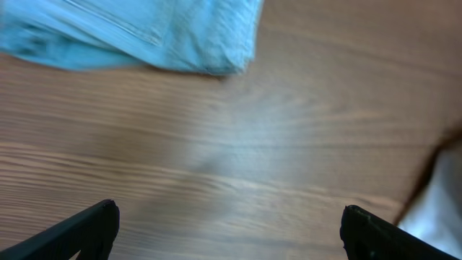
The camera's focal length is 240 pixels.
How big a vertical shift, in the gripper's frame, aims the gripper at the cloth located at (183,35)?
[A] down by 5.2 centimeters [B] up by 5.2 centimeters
B
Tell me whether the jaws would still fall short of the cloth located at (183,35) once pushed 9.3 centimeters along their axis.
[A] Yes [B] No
A
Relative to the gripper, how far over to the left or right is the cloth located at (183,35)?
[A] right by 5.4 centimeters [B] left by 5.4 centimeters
B
